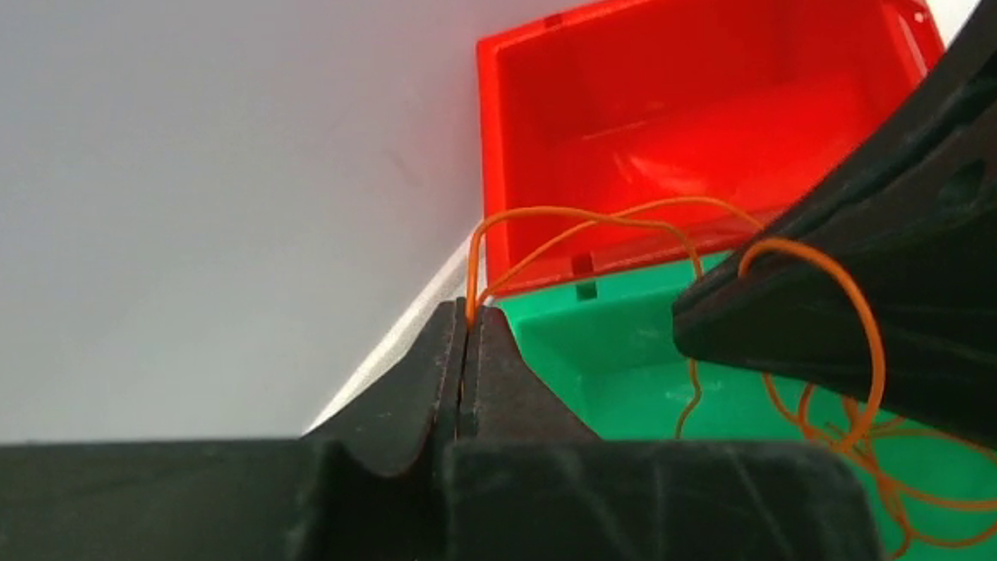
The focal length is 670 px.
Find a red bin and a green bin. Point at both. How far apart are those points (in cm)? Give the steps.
Red bin: at (700, 131), depth ≈ 31.0 cm
Green bin: at (917, 512), depth ≈ 22.0 cm
Offset in the image plane ≈ 14.8 cm
Depth offset = 31.0 - 22.0 = 9.0 cm
Straight-line distance = √(offset in the image plane² + depth offset²) = √(14.8² + 9.0²) = 17.3 cm
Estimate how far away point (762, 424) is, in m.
0.25
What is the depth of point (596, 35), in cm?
27.5
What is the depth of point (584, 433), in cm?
7.8
